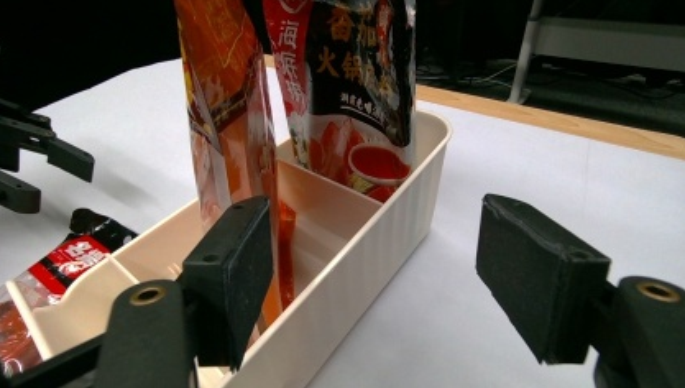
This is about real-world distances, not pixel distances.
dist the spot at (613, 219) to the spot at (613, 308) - 0.268 m
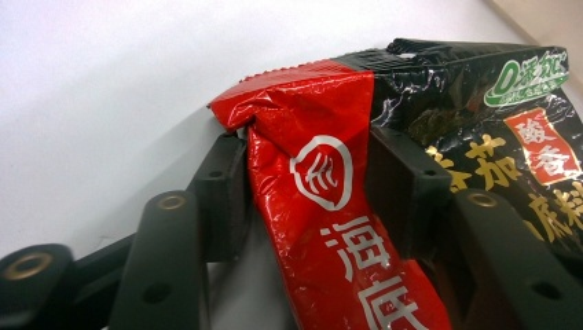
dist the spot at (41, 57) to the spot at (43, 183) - 0.048 m
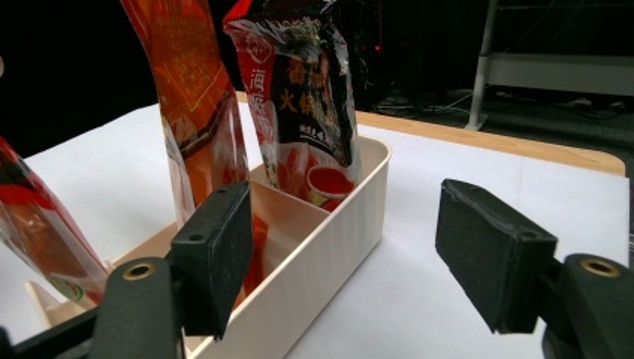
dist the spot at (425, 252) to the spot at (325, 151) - 0.128 m
